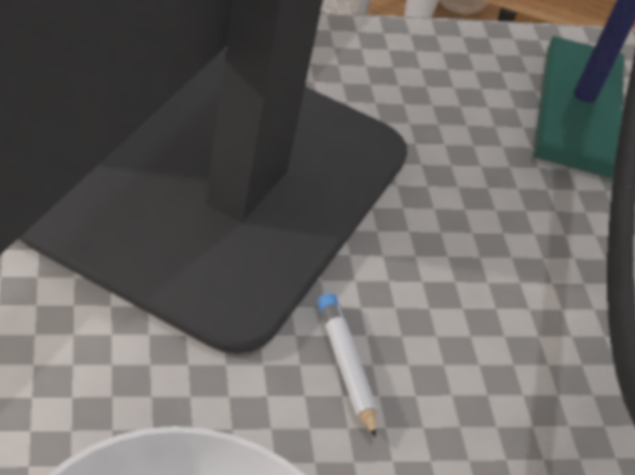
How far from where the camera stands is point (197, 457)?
458mm

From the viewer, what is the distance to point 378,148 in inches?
25.70

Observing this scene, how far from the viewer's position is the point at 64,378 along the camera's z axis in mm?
502

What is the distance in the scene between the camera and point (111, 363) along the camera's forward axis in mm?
514

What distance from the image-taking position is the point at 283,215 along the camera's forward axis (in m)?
0.596

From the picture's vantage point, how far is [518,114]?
2.356ft

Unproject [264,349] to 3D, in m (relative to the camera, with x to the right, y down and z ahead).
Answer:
(-0.029, 0.061, 0.538)

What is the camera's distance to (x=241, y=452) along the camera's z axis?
0.457m

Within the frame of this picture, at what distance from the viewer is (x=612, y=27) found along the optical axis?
2.216 ft
